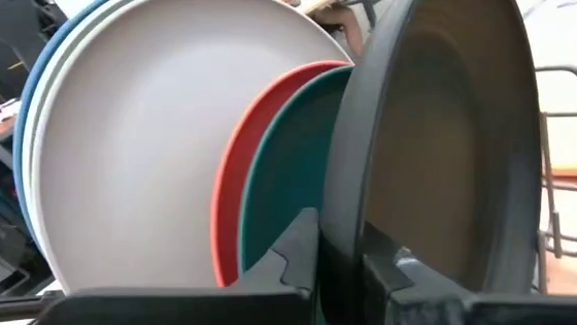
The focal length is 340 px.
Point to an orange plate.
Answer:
(233, 169)

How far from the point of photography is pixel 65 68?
0.15 metres

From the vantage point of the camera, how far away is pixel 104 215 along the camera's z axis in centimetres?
15.1

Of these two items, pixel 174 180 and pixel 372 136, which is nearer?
pixel 372 136

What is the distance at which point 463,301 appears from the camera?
0.123 ft

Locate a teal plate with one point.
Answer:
(284, 169)

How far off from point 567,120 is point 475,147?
0.734 ft

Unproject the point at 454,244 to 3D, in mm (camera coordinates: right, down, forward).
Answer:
(93, 46, 184)

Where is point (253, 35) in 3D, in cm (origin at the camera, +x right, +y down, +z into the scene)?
(-2.0, -7.5, 19.6)

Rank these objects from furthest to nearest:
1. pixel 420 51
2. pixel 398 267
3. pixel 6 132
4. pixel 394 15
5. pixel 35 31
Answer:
1. pixel 6 132
2. pixel 35 31
3. pixel 420 51
4. pixel 394 15
5. pixel 398 267

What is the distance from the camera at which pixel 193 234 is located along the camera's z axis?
0.536ft

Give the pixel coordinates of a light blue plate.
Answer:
(38, 87)

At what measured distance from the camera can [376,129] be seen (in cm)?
7.9

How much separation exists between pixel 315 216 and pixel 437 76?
10.2 centimetres

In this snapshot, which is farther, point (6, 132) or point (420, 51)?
point (6, 132)

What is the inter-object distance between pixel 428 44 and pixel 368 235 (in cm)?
9.9

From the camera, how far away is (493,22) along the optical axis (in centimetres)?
15.9

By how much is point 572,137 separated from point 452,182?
0.22 meters

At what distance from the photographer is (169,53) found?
17.2cm

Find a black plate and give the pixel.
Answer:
[428,137]

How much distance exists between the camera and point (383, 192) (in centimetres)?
14.0

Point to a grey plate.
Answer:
(159, 128)
